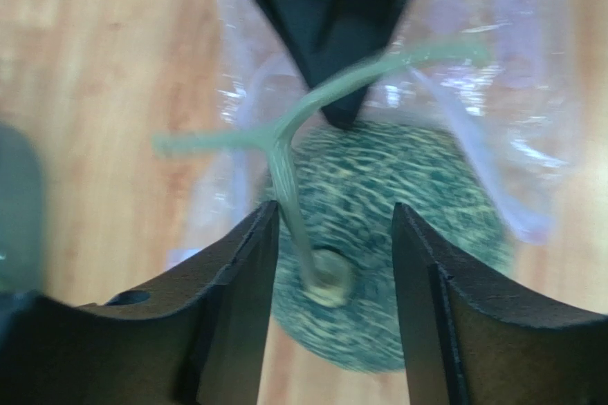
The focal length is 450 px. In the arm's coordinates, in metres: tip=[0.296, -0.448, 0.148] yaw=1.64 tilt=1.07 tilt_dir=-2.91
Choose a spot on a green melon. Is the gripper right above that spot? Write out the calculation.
Green melon: pixel (376, 165)
Going straight down, the gripper lands at: (357, 220)
Gap right in the image ≈ 0.007 m
Gap up in the image ≈ 0.023 m
Image right, in the arm's axes = (cos(yaw), sin(yaw)) = (cos(1.64), sin(1.64)) = (-0.069, 0.998)
Image up, in the arm's axes = (-sin(yaw), cos(yaw)) = (-0.998, -0.069)
Move = gap right * image right + gap up * image up = 0.007 * (-0.069, 0.998) + 0.023 * (-0.998, -0.069) = (-0.023, 0.005) m
Goal = tip + move = (0.296, -0.448) + (-0.023, 0.005) = (0.273, -0.443) m
Length of the move = sqrt((-0.023)^2 + 0.005^2) = 0.024 m
Lined up (within 0.02 m)? 0.024 >= 0.02, so no
